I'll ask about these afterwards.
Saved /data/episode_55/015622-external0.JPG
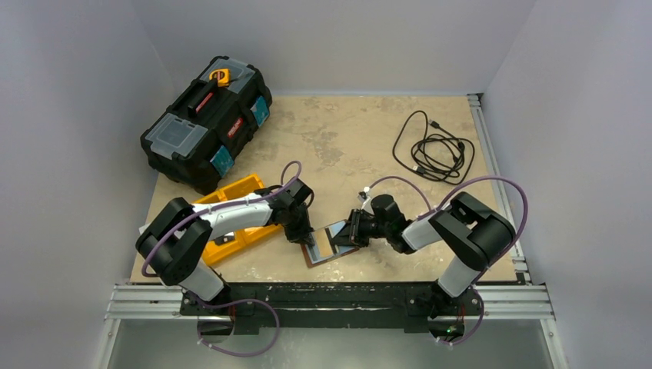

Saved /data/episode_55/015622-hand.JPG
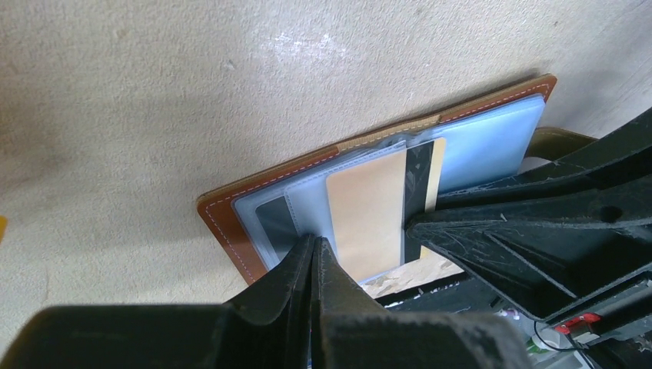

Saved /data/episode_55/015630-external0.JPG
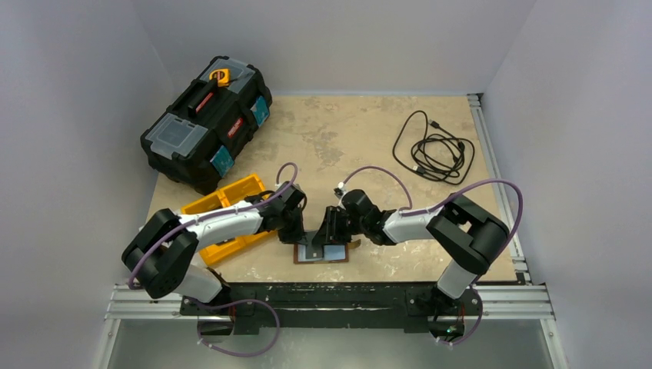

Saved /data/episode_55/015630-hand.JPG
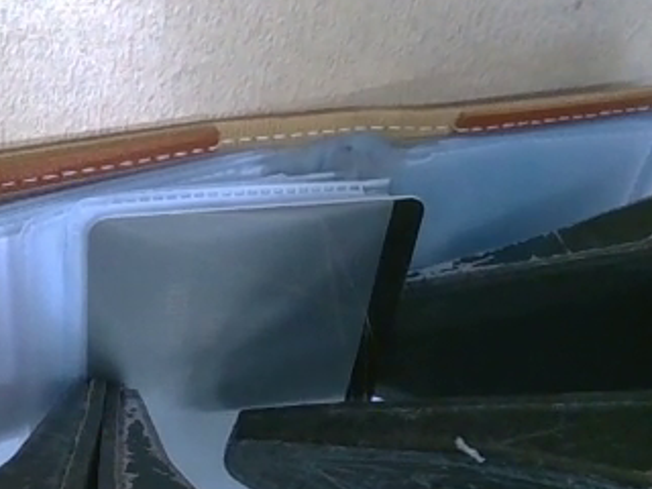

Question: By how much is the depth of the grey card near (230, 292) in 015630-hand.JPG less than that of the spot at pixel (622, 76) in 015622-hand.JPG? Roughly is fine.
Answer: 0.03 m

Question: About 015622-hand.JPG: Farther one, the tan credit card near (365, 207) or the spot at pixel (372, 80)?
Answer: the tan credit card near (365, 207)

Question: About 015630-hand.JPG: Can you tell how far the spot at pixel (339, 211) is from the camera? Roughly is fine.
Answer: 0.15 m

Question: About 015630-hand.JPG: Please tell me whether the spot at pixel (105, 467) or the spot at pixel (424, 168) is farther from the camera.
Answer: the spot at pixel (424, 168)

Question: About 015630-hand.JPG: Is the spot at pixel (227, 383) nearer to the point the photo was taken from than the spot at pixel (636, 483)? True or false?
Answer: false

